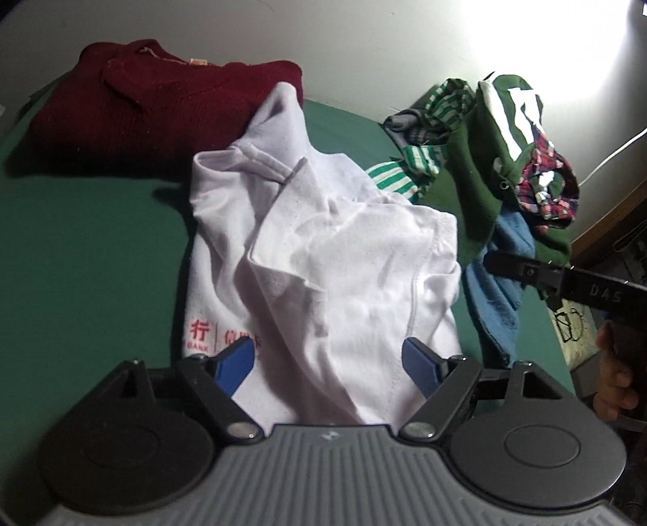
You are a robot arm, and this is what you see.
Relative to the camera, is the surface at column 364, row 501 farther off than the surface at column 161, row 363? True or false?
false

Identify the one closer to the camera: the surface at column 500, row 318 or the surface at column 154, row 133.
the surface at column 154, row 133

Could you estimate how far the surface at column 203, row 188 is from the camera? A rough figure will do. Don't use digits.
two hundred one millimetres

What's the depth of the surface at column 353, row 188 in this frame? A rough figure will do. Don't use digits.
three hundred four millimetres

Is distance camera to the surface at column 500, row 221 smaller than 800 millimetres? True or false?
true

